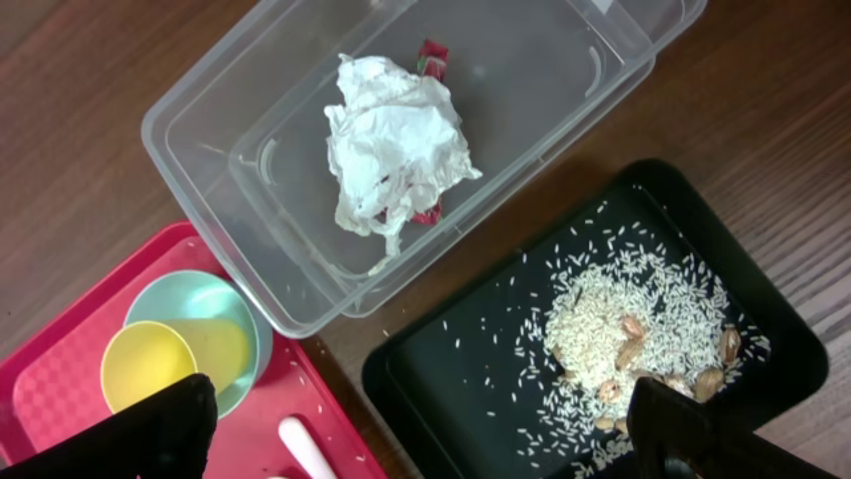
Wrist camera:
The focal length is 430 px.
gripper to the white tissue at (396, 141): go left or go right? left
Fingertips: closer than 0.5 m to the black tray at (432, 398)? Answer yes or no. yes
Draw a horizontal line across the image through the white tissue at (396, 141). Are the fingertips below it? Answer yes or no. yes
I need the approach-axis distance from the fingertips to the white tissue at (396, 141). 0.241 m
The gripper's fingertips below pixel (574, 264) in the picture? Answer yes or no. yes
